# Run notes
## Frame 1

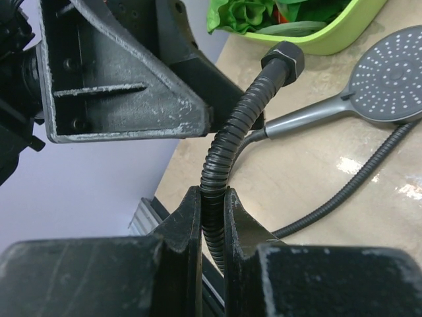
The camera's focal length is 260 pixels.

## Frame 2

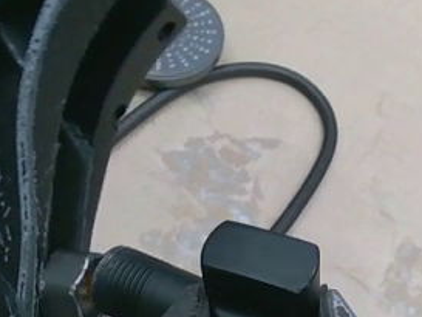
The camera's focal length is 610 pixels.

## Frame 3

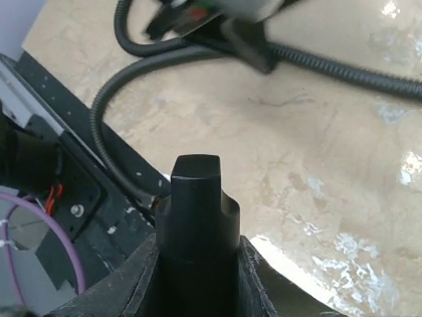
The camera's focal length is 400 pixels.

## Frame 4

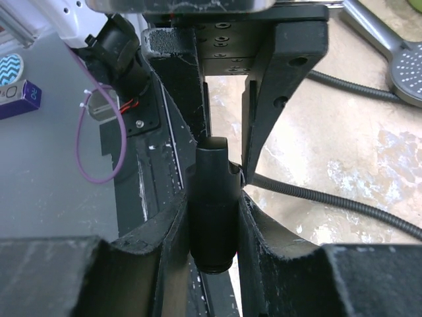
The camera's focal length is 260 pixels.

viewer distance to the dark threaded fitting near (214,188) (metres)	0.11
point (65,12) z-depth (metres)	0.31
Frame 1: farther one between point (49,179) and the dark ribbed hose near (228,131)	point (49,179)
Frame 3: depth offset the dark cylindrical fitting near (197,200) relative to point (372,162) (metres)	-0.17
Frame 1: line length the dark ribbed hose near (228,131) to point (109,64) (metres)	0.07
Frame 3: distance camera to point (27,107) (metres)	0.55
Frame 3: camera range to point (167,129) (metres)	0.39
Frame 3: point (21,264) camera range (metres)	0.45
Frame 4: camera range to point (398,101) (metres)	0.37
